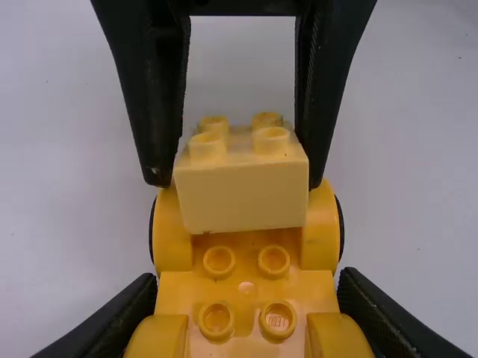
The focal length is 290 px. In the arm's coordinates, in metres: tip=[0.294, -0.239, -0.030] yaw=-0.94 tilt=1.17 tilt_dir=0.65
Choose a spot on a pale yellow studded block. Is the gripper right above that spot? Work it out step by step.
Pale yellow studded block: at (243, 190)
Spot straight below the gripper: (246, 287)
Offset right in the image ≈ 0.001 m
Offset up in the image ≈ 0.012 m
Image right, in the arm's axes = (cos(yaw), sin(yaw)) = (cos(-0.94), sin(-0.94)) = (0.590, -0.808)
Image up, in the arm's axes = (-sin(yaw), cos(yaw)) = (0.808, 0.590)
Move = offset right × image right + offset up × image up = 0.001 × (0.590, -0.808) + 0.012 × (0.808, 0.590) = (0.010, 0.006) m
New position = tip + move = (0.294, -0.239) + (0.010, 0.006) = (0.304, -0.233) m
Length of the move = √(0.010² + 0.006²) = 0.012 m
Lined up (within 0.02 m)? 0.012 < 0.02, so yes
